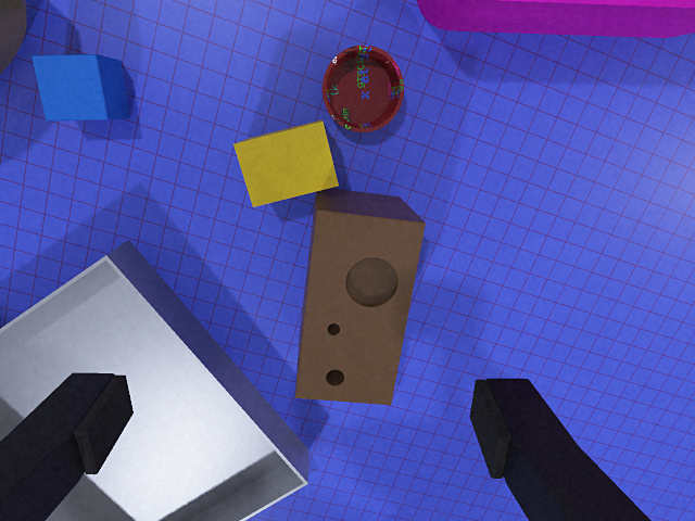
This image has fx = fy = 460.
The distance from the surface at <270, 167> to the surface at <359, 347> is 9.3 centimetres.
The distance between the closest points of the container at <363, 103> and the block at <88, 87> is 10.0 centimetres.
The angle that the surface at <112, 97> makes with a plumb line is 0°.
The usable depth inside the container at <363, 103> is 1.7 centimetres.
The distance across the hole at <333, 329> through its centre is 0.6 centimetres.
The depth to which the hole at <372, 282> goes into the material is 0.4 centimetres.
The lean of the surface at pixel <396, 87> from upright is 9°.
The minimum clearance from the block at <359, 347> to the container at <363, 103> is 3.2 centimetres.
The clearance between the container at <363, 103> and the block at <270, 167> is 0.5 centimetres.
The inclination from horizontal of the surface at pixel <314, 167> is 0°.
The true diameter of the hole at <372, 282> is 2.4 centimetres.
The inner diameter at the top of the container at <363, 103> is 3.6 centimetres.
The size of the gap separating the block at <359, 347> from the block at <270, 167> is 0.4 centimetres.
